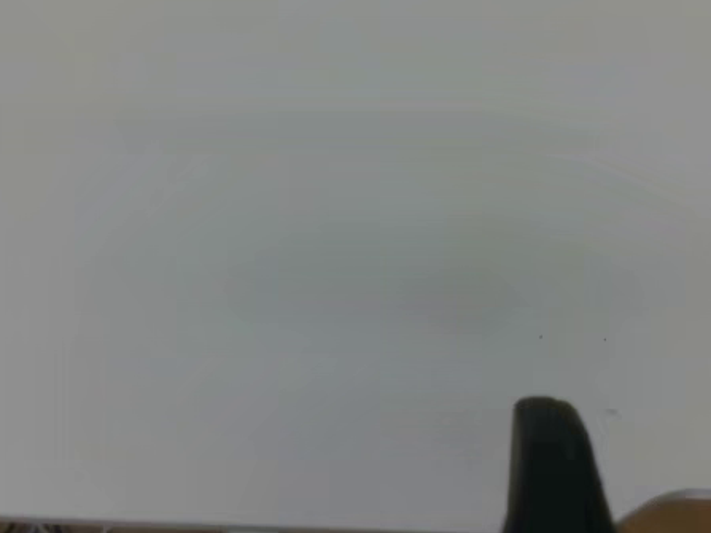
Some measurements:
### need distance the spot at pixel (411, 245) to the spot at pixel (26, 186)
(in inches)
8.3

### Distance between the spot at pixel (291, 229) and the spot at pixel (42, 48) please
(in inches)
7.5

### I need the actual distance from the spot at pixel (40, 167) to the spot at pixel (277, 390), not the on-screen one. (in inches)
7.3

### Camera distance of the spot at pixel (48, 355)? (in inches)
19.4

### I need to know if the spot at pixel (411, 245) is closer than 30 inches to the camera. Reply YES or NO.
YES

